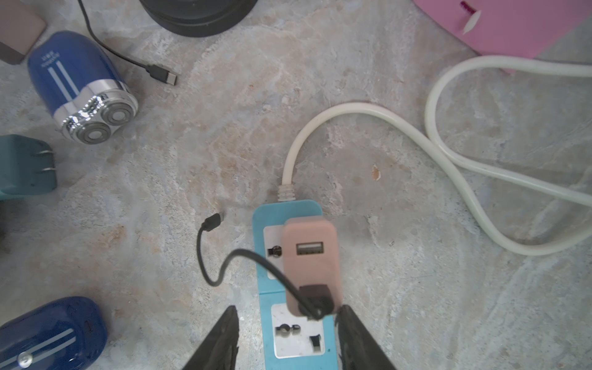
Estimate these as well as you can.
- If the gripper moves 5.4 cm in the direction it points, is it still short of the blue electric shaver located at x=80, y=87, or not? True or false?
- True
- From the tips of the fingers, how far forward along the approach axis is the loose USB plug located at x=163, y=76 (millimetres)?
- About 134 mm
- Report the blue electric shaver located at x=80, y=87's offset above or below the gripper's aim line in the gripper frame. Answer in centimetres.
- Up: 8.7 cm
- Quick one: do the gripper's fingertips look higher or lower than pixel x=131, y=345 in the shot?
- Higher
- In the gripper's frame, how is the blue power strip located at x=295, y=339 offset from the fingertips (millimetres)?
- Right: 5 mm, down: 59 mm and forward: 25 mm
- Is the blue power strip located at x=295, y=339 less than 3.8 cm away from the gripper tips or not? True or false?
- False
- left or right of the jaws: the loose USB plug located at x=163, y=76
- Left
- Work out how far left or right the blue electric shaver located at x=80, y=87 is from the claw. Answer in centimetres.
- Left: 14.7 cm
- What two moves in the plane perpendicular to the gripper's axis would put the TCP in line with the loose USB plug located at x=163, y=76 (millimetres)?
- Left: 105 mm and up: 94 mm
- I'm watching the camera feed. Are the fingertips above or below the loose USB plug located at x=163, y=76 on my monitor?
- Below
